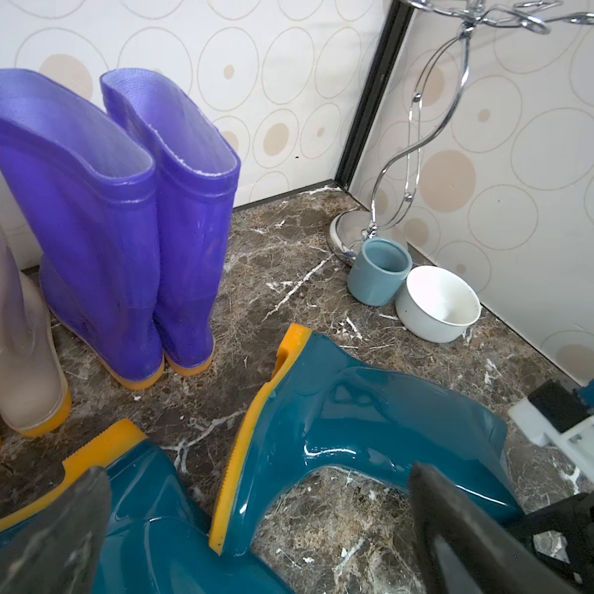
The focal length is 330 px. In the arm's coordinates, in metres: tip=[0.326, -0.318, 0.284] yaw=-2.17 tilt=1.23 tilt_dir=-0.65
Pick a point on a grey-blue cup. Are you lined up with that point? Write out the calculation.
Grey-blue cup: pixel (377, 272)
Spot straight below the gripper: (216, 579)
Gap right in the image: about 0.199 m
Gap up in the image: about 0.319 m
Image right, in the arm's axes = (cos(yaw), sin(yaw)) = (cos(-2.17), sin(-2.17)) = (-0.564, -0.826)
Image up, in the arm's axes = (-sin(yaw), cos(yaw)) = (0.826, -0.564)
Move = gap right * image right + gap up * image up = 0.199 * (-0.564, -0.826) + 0.319 * (0.826, -0.564) = (0.151, -0.344) m
Goal = tip + move = (0.326, -0.318) + (0.151, -0.344) = (0.477, -0.662) m
Distance to move = sqrt(0.151^2 + (-0.344)^2) = 0.376 m
Lined up (within 0.02 m)? 0.376 >= 0.02, so no
